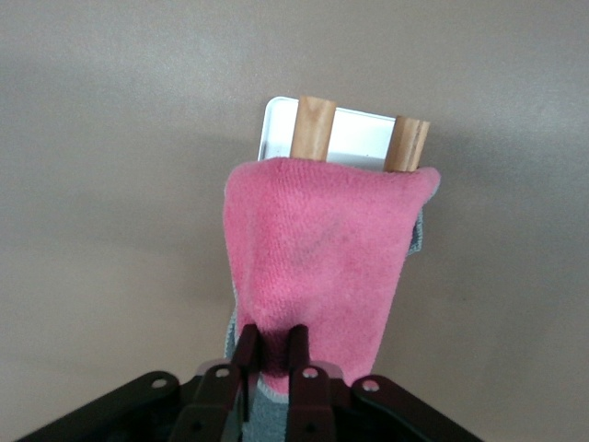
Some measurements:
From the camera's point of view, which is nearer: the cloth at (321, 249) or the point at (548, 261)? the cloth at (321, 249)
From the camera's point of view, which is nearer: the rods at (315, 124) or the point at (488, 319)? the rods at (315, 124)
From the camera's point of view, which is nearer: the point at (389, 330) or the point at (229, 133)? the point at (229, 133)
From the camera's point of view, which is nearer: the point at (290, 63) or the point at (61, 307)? the point at (290, 63)
